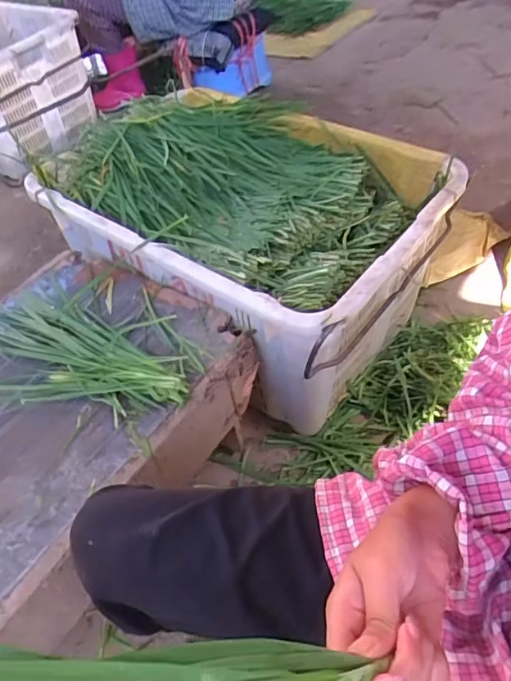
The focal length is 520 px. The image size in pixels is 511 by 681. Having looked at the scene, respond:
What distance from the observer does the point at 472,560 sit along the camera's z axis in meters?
0.294

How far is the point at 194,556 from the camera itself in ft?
1.298

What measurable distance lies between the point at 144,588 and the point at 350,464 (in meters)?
0.552

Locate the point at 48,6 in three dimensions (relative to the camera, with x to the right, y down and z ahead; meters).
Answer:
(-0.563, -0.908, 1.406)

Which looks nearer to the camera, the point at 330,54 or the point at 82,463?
the point at 82,463

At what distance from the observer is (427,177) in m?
0.908

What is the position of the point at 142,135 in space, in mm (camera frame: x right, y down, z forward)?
(-199, -363, 915)

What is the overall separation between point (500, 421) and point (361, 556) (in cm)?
14.4

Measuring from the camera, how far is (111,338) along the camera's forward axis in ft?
2.454

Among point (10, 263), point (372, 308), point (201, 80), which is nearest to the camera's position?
point (372, 308)

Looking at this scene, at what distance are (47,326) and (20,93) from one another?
0.874 m

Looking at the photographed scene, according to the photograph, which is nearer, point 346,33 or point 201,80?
point 201,80

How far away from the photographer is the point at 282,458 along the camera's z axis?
941 millimetres

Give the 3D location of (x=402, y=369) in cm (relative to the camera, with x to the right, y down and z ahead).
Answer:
(27.1, 5.4, 95.4)

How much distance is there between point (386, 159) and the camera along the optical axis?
2.942 feet

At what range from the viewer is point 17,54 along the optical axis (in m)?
1.320

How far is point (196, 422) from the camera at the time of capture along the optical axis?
0.705 m

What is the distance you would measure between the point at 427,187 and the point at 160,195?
0.475m

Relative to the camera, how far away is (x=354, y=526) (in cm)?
40.7

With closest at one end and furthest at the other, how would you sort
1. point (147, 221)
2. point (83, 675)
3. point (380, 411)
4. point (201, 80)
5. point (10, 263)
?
point (83, 675) < point (147, 221) < point (380, 411) < point (10, 263) < point (201, 80)

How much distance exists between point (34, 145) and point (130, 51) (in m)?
0.397

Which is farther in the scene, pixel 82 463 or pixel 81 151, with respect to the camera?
pixel 81 151

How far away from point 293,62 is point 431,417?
1.490 meters
